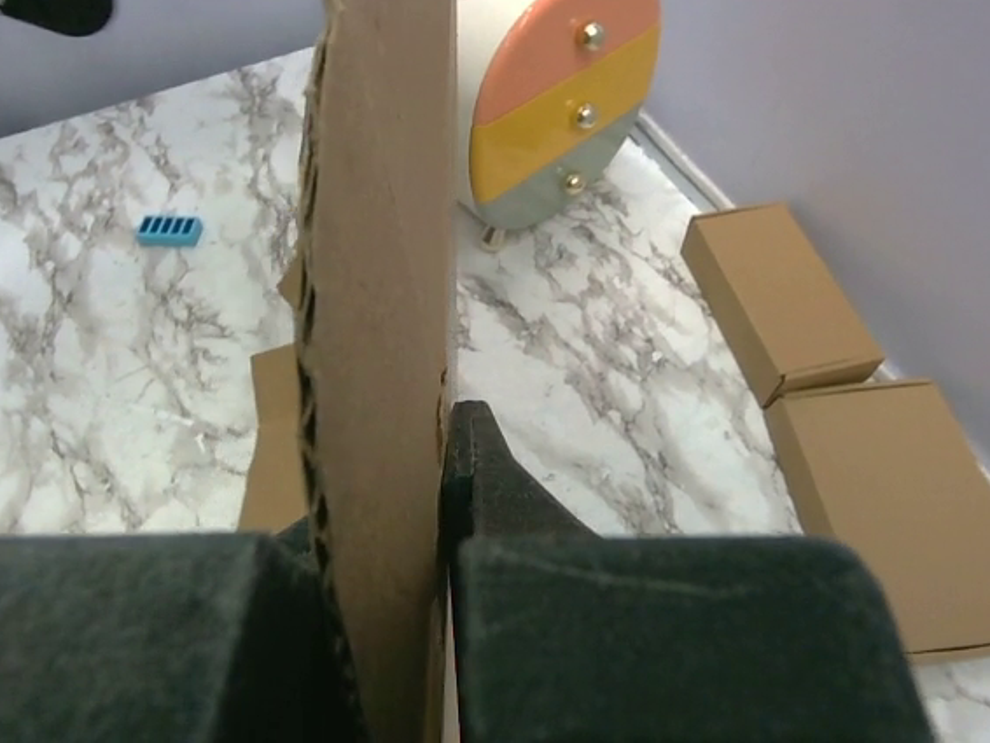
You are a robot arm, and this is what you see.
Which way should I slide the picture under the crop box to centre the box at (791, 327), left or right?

Left.

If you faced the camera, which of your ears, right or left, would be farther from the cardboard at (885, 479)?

Right.

